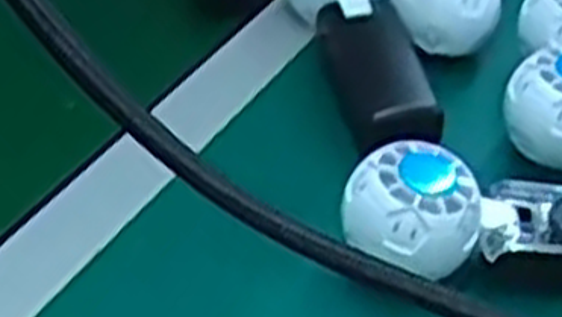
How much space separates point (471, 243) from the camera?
20.88 inches

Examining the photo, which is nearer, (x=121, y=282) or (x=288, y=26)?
(x=121, y=282)

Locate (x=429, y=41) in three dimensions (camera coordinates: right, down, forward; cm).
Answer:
(8.5, -6.7, 66.9)

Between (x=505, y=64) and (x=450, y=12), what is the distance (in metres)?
0.05

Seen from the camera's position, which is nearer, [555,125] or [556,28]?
[555,125]

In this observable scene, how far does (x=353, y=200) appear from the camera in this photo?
1.742 feet

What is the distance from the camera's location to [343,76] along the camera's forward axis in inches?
25.86

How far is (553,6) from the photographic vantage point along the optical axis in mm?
654

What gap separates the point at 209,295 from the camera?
0.56m

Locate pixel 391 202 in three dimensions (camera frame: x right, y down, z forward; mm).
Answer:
(49, 20, 518)

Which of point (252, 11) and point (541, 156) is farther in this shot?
point (252, 11)

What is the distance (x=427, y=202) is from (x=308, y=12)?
0.729 ft

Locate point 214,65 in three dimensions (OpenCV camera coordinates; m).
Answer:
(-0.043, -0.060, 0.767)

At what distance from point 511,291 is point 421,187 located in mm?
73

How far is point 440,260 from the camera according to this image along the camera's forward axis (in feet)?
1.72

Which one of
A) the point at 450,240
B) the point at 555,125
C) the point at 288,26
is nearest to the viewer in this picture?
the point at 450,240

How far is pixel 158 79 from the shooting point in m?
0.74

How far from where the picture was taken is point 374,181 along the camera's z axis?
1.724 feet

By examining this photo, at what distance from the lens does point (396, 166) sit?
1.734ft

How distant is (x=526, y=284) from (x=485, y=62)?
0.640ft

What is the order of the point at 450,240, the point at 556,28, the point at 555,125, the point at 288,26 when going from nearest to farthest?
the point at 450,240, the point at 555,125, the point at 556,28, the point at 288,26

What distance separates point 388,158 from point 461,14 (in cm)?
16.6

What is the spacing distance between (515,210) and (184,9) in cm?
28.4
